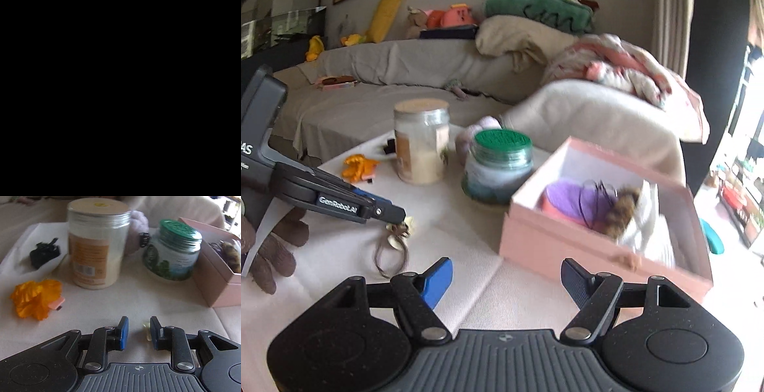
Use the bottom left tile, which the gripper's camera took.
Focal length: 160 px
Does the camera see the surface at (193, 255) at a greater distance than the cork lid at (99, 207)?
Yes
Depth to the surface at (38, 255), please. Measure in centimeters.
21.3 centimeters
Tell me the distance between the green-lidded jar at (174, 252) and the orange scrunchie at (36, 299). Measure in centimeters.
17.6 centimeters
